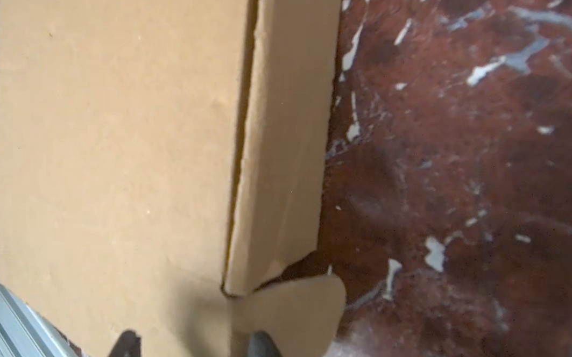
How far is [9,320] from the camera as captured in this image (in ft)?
0.810

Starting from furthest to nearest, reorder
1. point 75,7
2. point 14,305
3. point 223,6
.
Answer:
point 14,305 > point 75,7 > point 223,6

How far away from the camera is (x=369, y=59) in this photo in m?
0.126

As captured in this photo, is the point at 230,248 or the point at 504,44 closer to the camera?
the point at 230,248

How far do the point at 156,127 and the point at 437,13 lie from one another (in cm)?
8.8

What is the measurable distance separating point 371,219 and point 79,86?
10.5 centimetres

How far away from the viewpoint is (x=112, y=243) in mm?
105

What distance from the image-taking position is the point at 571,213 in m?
0.112

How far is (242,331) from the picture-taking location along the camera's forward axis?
8.7cm

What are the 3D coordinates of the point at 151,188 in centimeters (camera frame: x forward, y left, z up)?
(9.5, 3.7, -0.3)

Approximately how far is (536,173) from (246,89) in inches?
3.12

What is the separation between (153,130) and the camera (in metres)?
0.094

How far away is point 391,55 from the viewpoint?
124mm

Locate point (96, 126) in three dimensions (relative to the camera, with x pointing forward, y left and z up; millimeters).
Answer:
(105, 60, 15)

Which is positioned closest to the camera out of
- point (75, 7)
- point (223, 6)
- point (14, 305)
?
point (223, 6)

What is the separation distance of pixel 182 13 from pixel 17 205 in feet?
0.371

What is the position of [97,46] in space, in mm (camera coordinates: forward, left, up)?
(103, 60, 39)

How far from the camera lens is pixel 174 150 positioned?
0.090 m

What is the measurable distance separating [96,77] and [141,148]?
3.1 cm

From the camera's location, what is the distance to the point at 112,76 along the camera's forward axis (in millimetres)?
100

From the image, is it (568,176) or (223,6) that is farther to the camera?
(568,176)

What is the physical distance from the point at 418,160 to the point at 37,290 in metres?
0.144
